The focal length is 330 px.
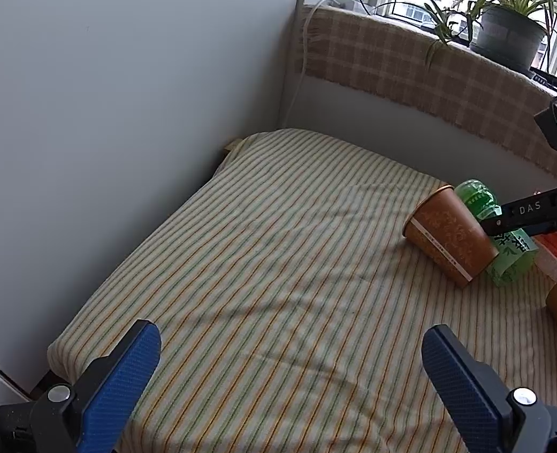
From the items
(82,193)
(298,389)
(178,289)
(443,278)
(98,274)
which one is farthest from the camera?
(98,274)

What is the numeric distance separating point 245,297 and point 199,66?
0.900 feet

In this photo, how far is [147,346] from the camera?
0.100 m

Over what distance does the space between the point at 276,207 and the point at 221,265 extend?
9.8 centimetres

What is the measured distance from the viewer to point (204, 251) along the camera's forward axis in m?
0.277

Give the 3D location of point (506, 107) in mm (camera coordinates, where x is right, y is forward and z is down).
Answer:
(368, 418, -197)

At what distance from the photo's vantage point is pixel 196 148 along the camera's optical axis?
417 mm

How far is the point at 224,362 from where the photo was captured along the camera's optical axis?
202mm

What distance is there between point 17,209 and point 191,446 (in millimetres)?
217

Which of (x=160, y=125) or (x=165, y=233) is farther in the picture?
(x=160, y=125)

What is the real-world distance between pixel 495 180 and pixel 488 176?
0.015 metres

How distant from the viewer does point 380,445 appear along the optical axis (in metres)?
0.162

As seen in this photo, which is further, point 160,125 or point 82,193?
point 160,125

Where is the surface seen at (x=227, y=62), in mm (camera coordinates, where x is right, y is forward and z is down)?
(-68, 396, -217)

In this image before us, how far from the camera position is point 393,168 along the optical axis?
0.442 metres

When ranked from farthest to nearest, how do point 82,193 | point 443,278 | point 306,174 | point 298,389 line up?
point 306,174, point 443,278, point 82,193, point 298,389

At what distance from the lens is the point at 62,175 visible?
9.36 inches

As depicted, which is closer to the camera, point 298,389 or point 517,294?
point 298,389

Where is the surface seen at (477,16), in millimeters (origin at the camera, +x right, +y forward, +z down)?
(300, 361, -326)

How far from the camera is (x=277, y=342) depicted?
0.219 m

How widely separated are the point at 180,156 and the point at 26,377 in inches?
12.55

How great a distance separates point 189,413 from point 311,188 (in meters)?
0.268

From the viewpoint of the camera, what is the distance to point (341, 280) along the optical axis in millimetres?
270
